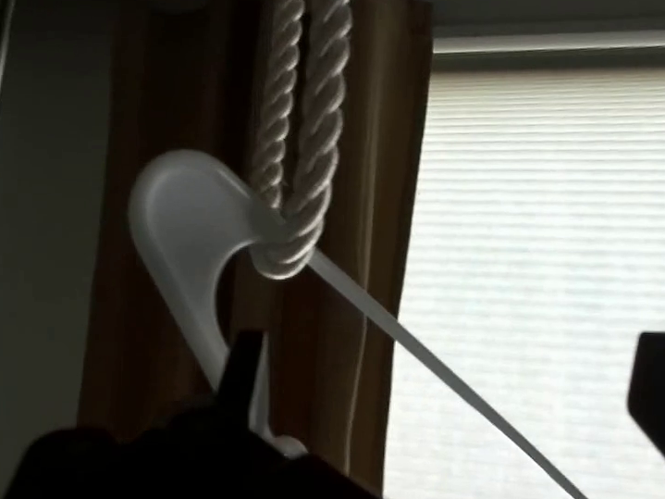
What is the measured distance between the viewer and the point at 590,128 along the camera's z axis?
48.74 inches

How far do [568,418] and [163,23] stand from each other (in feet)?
3.466

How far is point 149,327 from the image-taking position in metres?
1.169

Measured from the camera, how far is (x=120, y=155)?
1279 millimetres

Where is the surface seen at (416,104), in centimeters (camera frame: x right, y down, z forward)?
(15.2, -26.3, 124.8)

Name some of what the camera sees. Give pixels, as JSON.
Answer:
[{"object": "rope", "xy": [324, 112]}]

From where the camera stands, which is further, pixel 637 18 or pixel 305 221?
pixel 637 18

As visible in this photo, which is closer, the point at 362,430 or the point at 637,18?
the point at 362,430

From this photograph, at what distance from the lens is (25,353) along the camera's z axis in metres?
1.390

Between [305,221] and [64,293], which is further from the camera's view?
[64,293]

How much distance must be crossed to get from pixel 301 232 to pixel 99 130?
4.286ft

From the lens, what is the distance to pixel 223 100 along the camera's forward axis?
4.084 feet

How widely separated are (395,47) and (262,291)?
49.2cm

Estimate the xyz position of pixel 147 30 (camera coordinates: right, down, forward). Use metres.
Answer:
(-0.363, -0.428, 1.340)

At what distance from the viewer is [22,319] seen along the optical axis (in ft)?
4.600

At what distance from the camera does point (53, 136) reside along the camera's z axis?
145.0cm

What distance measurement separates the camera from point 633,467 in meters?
1.113

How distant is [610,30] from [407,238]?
20.36 inches
